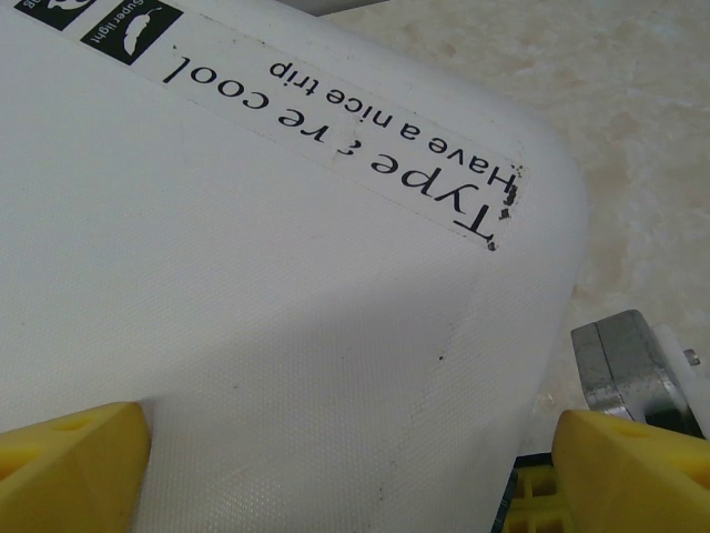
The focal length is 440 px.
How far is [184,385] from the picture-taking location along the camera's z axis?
0.328ft

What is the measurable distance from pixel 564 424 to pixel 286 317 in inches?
2.60

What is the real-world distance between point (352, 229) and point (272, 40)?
72 mm

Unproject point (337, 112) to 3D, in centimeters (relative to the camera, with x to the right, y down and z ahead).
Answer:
(-0.3, -4.8, 13.2)

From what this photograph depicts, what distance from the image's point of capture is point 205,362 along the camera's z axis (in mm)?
102

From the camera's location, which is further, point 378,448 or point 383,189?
point 383,189

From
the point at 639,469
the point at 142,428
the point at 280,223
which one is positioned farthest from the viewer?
the point at 280,223

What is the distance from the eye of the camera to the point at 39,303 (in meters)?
0.10

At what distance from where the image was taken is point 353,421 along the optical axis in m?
0.10

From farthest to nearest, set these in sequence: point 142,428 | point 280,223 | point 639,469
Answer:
point 280,223 > point 142,428 > point 639,469

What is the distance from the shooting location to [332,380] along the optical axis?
10.3cm

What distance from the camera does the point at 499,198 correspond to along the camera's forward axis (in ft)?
0.41

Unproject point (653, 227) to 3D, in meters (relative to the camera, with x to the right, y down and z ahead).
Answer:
(0.256, -0.036, 0.361)

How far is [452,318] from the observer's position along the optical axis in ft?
0.38

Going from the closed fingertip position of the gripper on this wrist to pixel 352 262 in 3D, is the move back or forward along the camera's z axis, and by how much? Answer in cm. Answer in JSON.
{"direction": "forward", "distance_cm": 2.0}

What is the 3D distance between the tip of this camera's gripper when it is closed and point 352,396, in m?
0.01

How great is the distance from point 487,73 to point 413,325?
15.11 inches

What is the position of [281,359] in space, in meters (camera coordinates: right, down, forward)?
(-0.016, 0.021, 0.104)

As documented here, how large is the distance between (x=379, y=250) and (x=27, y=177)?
0.10 m

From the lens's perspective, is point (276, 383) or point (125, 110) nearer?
point (276, 383)

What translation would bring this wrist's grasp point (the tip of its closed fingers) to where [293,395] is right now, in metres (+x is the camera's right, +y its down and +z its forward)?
(-0.013, -0.005, 0.007)

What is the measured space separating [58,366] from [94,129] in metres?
0.07

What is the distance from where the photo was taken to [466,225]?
0.398 feet

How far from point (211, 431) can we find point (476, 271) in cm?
7.8

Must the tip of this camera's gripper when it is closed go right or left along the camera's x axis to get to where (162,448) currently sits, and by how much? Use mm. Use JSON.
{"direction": "left", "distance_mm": 41}

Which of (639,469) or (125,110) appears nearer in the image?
(639,469)

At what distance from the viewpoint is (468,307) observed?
117mm
